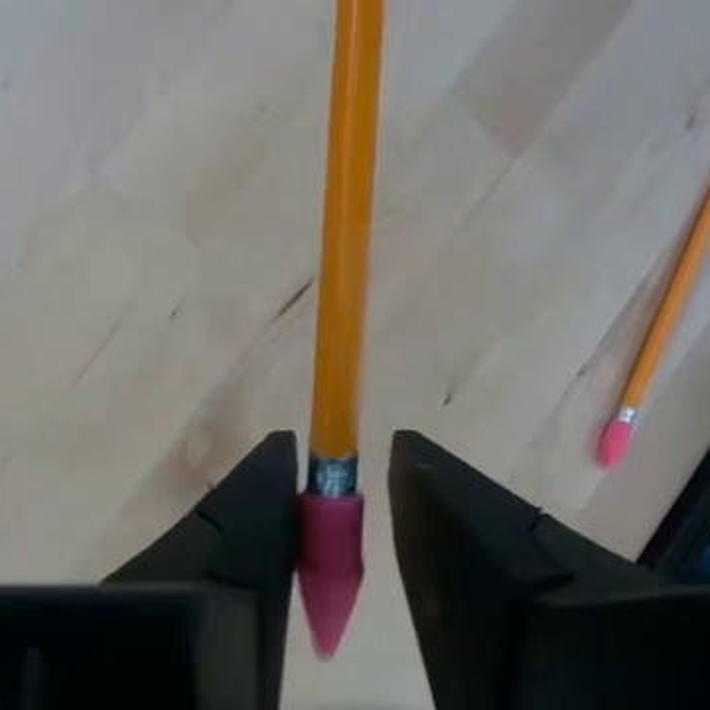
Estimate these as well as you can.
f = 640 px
Question: With depth held fixed, what translation aligns the gripper with the pencil at column 344, row 235? Tell me briefly.
Answer: That's 0.1 inches left and 1.6 inches up.

Question: Find the depth of the pencil at column 344, row 235. Tell me briefly.
Answer: Estimated at 3.5 inches.

